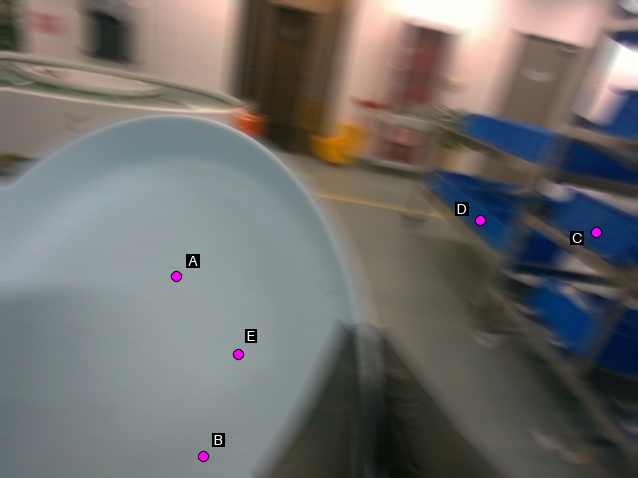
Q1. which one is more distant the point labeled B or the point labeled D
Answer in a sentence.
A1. The point labeled D is further.

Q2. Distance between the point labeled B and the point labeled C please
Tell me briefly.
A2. Around 183.7 centimeters, point to point.

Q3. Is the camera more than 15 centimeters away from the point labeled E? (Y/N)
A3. N

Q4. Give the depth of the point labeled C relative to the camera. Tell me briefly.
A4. Approximately 157.1 centimeters.

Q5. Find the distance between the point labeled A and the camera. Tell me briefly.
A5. Looks like 13.6 centimeters.

